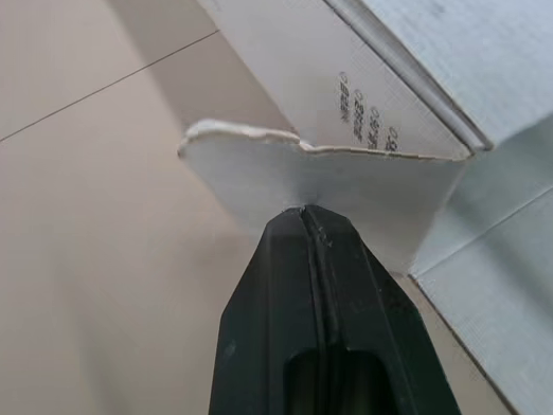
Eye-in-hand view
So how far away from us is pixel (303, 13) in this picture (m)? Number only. 0.097
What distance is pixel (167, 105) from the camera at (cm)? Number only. 19.5
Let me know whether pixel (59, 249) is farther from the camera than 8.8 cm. Yes.
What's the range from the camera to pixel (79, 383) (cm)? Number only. 14.3
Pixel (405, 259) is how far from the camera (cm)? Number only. 12.9
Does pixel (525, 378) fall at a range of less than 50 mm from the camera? No.
